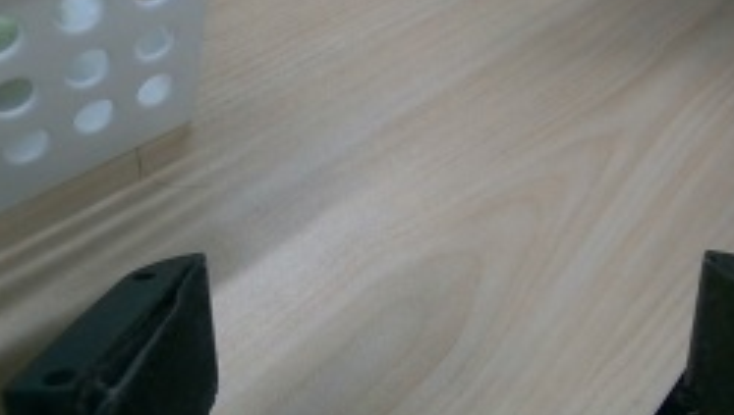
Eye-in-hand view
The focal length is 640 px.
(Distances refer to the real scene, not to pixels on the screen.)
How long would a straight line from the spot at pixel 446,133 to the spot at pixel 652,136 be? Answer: The actual distance between the spot at pixel 446,133 and the spot at pixel 652,136 is close to 8.1 cm.
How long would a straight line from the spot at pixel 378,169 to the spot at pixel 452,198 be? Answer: The actual distance between the spot at pixel 378,169 and the spot at pixel 452,198 is close to 2.3 cm.
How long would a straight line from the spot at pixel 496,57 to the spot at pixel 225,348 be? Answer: The actual distance between the spot at pixel 496,57 and the spot at pixel 225,348 is close to 13.9 cm.
